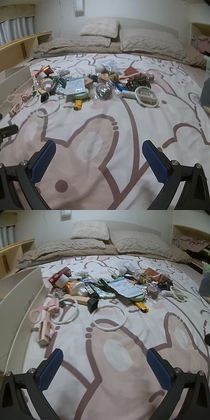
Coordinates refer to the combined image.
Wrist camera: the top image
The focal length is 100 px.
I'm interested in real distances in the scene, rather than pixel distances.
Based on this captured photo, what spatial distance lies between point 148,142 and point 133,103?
0.19 meters

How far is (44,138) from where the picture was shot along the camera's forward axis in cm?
18.9

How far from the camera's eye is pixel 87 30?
82.9 cm

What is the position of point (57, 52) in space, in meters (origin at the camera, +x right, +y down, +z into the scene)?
(-0.445, -0.515, 0.818)

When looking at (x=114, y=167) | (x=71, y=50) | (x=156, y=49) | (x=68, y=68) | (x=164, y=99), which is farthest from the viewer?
(x=71, y=50)

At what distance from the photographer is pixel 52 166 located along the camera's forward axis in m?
0.14

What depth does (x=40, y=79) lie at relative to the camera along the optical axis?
0.37 m

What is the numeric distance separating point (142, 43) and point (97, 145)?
0.90 m

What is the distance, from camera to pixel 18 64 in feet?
2.41

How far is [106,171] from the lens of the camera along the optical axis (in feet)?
0.47

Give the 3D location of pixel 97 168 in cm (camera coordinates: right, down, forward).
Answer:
(-1.1, 10.6, 14.6)

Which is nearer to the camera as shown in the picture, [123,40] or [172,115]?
[172,115]

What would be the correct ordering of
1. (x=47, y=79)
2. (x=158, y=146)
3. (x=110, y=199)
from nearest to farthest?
(x=110, y=199), (x=158, y=146), (x=47, y=79)

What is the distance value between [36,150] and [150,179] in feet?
0.74

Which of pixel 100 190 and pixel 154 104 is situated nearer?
pixel 100 190

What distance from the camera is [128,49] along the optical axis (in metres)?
0.77

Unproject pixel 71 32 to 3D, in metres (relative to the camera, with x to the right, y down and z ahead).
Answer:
(-0.433, -0.992, 1.061)

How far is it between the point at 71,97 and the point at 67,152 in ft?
0.60

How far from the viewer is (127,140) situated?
190 millimetres

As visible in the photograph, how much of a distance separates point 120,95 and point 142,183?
25.1cm

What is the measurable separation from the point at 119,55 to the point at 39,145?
73.6 cm

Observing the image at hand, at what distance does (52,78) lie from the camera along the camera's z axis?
1.339 feet

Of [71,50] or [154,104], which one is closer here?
[154,104]
